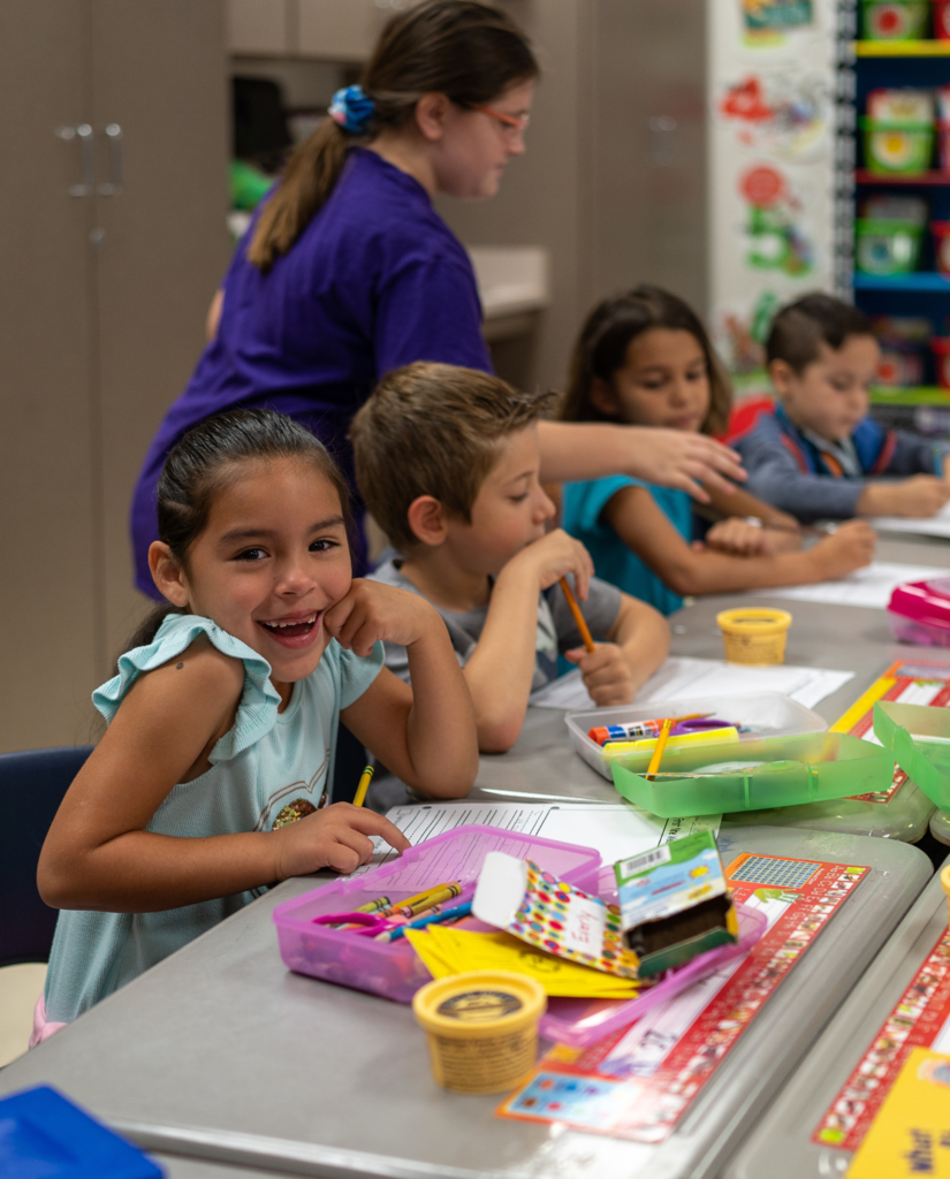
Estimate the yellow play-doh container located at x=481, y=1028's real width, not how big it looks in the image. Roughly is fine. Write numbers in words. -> Seven centimetres
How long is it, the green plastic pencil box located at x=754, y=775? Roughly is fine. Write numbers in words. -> Nineteen centimetres
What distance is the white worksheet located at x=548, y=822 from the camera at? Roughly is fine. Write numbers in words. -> One hundred forty-five centimetres
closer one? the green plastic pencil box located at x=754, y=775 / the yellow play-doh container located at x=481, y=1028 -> The yellow play-doh container
